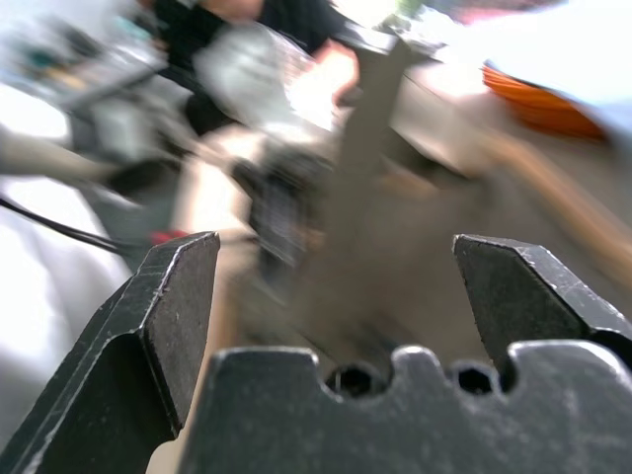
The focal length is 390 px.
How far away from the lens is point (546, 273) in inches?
2.77

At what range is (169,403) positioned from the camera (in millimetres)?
67

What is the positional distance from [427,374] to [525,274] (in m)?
0.034

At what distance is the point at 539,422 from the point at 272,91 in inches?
10.28

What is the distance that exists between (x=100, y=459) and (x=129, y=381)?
1.2 centimetres

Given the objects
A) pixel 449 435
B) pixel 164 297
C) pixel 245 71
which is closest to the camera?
pixel 449 435

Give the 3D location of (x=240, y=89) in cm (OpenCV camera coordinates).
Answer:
(-4.9, -10.3, 27.1)

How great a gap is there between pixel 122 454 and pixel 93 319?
0.072 ft

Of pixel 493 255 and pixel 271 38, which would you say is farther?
pixel 271 38

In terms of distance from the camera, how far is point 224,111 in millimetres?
290

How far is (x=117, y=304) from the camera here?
0.065m

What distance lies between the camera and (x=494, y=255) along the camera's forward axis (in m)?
0.085

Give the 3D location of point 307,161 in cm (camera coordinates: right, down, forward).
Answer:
(-0.2, -4.4, 22.9)

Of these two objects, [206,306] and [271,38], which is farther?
[271,38]

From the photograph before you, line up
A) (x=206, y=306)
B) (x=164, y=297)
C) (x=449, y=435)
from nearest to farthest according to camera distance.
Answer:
(x=449, y=435), (x=164, y=297), (x=206, y=306)

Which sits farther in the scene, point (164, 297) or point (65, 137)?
point (65, 137)

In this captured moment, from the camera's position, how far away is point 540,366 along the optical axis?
0.053m

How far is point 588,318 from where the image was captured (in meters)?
0.060

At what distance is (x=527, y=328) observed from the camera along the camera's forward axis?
7.2 centimetres

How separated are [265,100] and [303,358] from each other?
0.244 m

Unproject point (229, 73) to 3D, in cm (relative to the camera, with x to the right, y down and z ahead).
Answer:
(-5.7, -11.4, 27.0)

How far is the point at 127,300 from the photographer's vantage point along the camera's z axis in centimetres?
6.5

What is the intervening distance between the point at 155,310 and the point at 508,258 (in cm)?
6.8
